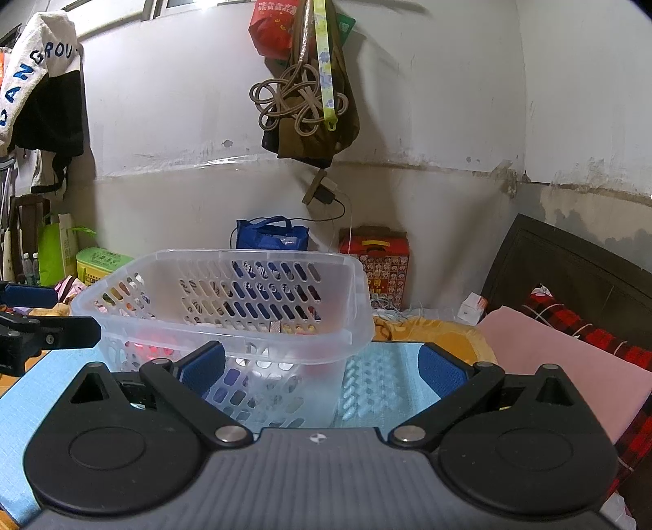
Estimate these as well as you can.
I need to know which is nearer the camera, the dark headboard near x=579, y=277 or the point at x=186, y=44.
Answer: the dark headboard near x=579, y=277
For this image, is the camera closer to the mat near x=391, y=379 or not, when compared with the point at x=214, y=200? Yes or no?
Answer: yes
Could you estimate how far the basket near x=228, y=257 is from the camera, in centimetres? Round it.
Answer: 37 cm
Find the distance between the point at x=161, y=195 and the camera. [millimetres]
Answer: 1032 mm
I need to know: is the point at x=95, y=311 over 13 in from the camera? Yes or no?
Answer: no
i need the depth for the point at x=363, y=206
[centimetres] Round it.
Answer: 109 cm
